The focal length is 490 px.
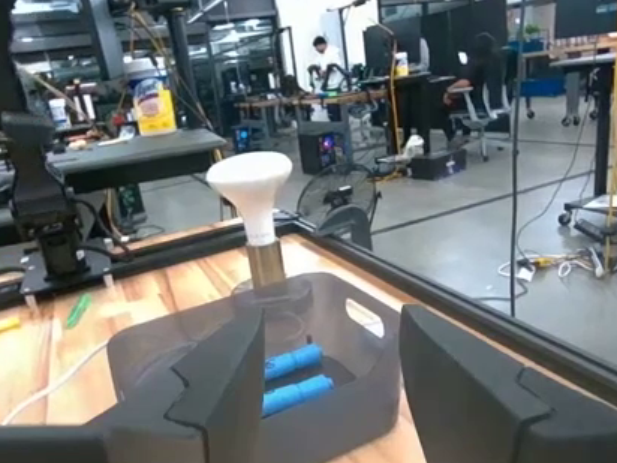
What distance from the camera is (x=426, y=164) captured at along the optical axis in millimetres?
4661

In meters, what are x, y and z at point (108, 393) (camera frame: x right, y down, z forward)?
(-0.185, 0.150, 0.437)

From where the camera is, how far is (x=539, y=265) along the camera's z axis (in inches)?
101.47

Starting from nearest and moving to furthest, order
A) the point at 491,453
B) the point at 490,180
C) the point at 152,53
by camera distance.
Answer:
the point at 491,453, the point at 152,53, the point at 490,180

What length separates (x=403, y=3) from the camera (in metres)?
4.763

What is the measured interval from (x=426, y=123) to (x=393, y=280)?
4.341m

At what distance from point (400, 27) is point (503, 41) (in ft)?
3.182

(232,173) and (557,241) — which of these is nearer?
(232,173)

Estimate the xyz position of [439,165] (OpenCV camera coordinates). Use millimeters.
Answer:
(1236, -621, 4652)

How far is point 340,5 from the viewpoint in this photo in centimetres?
514.6

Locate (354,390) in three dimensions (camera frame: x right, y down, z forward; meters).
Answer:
(0.030, 0.105, 0.318)

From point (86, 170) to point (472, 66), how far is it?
13.429 feet

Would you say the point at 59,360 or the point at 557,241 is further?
the point at 557,241

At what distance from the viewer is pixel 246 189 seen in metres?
0.501

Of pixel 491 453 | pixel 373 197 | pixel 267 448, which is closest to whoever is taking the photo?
pixel 491 453

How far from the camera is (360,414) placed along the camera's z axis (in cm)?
32.6

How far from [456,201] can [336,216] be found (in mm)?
3340

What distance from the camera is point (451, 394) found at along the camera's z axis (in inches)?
3.21

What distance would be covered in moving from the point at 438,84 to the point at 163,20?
3606 millimetres

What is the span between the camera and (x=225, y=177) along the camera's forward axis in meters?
0.507

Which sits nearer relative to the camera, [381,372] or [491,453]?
[491,453]

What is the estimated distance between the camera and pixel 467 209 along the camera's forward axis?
3691 mm

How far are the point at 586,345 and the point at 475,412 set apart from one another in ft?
6.930
